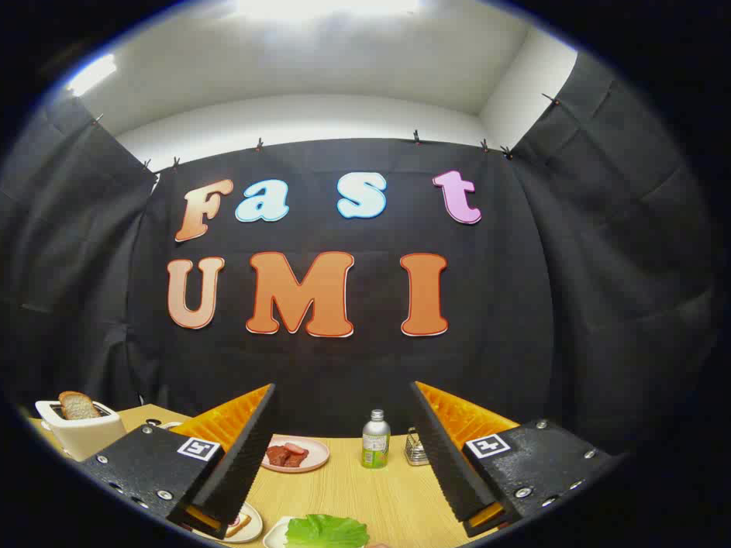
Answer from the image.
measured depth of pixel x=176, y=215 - 97.6 cm
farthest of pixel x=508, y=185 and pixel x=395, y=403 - pixel x=508, y=185
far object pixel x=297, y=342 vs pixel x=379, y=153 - pixel x=379, y=153
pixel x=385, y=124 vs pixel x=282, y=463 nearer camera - pixel x=282, y=463
